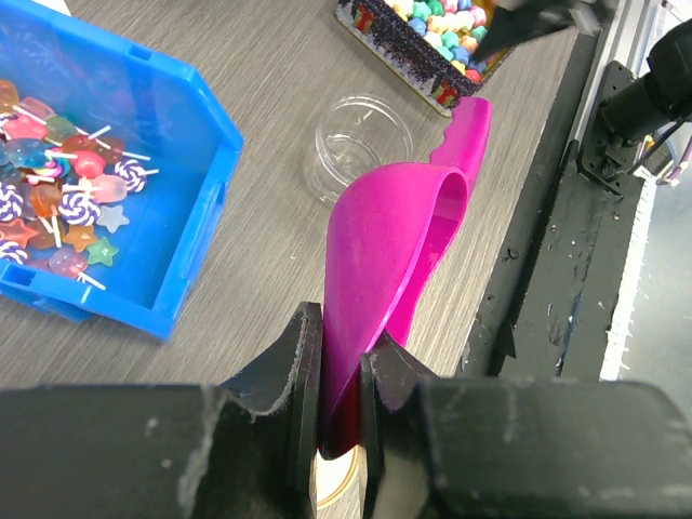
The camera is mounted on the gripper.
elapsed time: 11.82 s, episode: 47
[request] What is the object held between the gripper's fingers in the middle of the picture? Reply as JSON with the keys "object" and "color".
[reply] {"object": "scoop", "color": "magenta"}
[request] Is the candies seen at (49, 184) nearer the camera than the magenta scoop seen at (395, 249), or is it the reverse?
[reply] magenta scoop
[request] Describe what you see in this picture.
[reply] Your gripper holds a magenta scoop over a wood-grain table with a clear round container, a blue bin of colorful candy-like pieces, and a patterned box of colorful beads or balls.
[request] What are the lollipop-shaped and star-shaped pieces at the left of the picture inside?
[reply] A blue plastic bin
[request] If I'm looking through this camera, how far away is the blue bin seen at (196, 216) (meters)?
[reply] 0.284
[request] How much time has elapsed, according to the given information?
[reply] 11.82 s
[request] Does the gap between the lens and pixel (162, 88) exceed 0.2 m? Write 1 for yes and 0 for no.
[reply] 1
